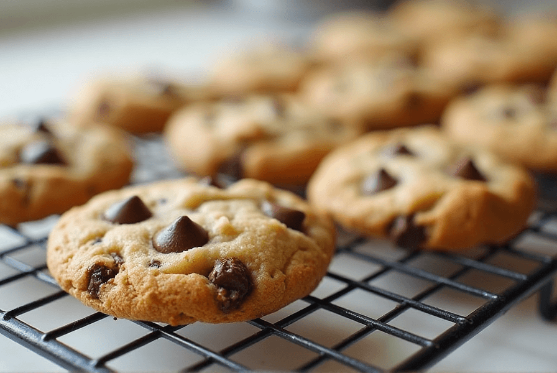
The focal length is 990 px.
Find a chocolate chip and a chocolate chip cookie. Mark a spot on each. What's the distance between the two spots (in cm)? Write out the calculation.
Chocolate chip: pixel (180, 236), depth ~ 21.7 cm
Chocolate chip cookie: pixel (191, 250), depth ~ 21.6 cm
Difference across the image ~ 0.4 cm
Depth difference = 21.7 - 21.6 = 0.1 cm
Straight-line distance = sqrt(difference across the image**2 + depth difference**2) = sqrt(0.4**2 + 0.1**2) = 0.4 cm
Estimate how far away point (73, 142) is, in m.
0.291
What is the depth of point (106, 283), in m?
0.214
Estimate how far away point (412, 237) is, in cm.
25.5
